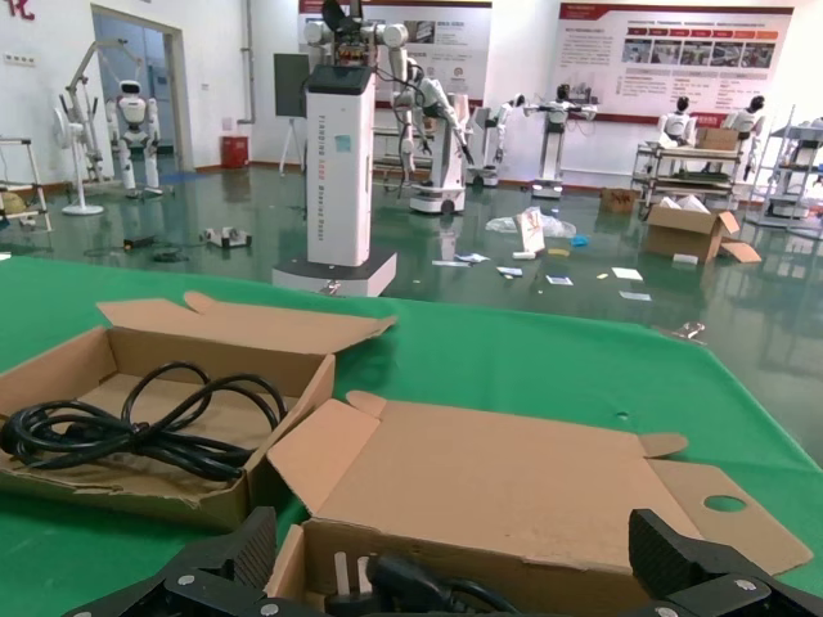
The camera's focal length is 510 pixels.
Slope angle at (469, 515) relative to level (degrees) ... 13
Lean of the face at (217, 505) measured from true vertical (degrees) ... 9
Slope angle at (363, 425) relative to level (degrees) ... 32
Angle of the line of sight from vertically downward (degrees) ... 70
